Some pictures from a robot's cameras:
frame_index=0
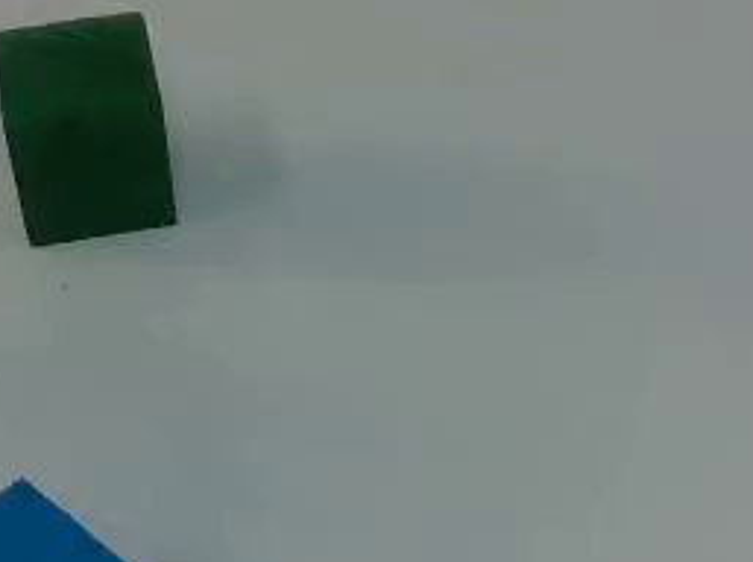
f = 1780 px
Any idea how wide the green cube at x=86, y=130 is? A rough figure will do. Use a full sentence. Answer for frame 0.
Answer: The real-world width of the green cube at x=86, y=130 is close to 47 millimeters.
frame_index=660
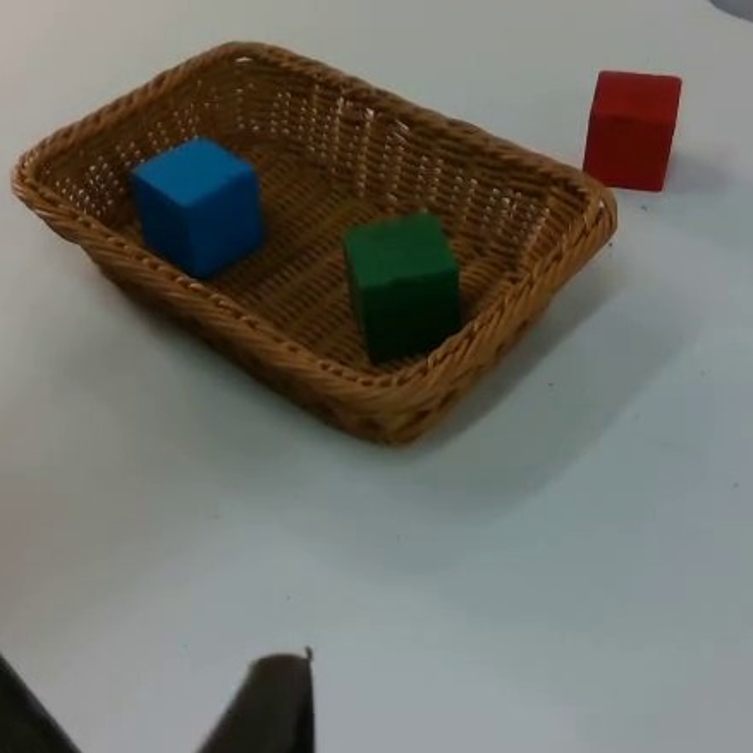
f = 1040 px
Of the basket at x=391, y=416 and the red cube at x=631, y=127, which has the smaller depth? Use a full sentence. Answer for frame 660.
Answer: Between the basket at x=391, y=416 and the red cube at x=631, y=127, the lens is nearest to the basket.
